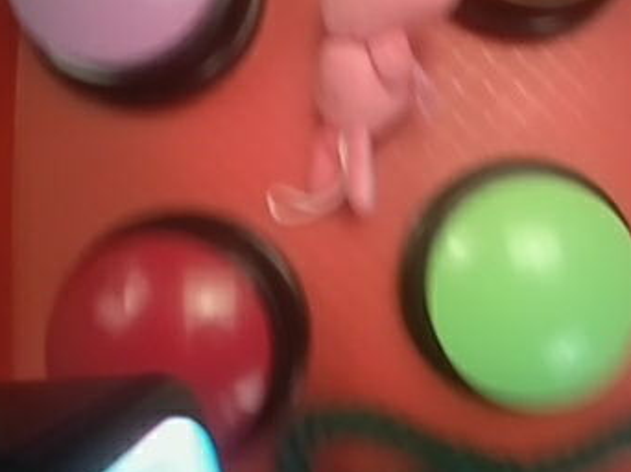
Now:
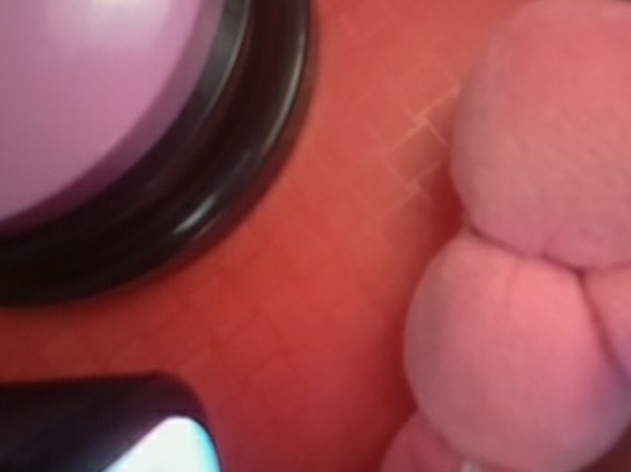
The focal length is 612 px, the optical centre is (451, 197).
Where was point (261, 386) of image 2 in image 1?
[259, 134]
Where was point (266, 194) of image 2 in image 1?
[251, 50]
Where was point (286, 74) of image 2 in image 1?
out of view
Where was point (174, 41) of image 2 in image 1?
out of view
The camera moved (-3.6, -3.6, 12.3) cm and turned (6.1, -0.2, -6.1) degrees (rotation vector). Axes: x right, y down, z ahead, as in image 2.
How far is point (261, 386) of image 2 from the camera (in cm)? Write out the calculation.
Match in image 1: (259, 134)
Lens distortion: small
Corrected for the turn = (259, 134) rotated by (-6.1, 0.2, 6.1) degrees = (267, 180)
Disparity in y = 180 - 386 = -206 px
Pixels from centre = 180 - 197 = -17 px
Depth = (focal length · move down - pixels from centre · move ahead) / disparity = (612 · (-3.6) - (-17) · 12.3) / (-206) = (-2203.2 - (-209.1)) / (-206) = -1994.1 / (-206) = 9.7 cm
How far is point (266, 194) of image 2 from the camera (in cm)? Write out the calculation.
Match in image 1: (251, 50)
Lens distortion: small
Corrected for the turn = (251, 50) rotated by (-6.1, 0.2, 6.1) degrees = (271, 98)
Disparity in y = 98 - 194 = -96 px
Pixels from centre = 98 - 197 = -99 px
Depth = (focal length · move down - pixels from centre · move ahead) / disparity = (612 · (-3.6) - (-99) · 12.3) / (-96) = (-2203.2 - (-1217.7)) / (-96) = -985.5 / (-96) = 10.3 cm
